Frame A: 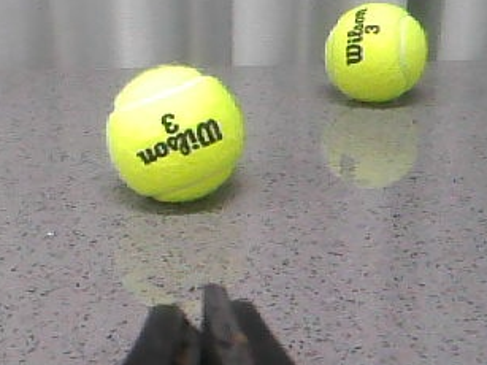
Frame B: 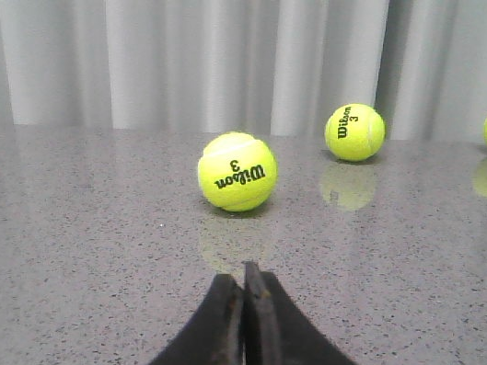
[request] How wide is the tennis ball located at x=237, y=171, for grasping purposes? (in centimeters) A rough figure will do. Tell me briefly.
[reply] In reality, the tennis ball located at x=237, y=171 is 6 centimeters wide.
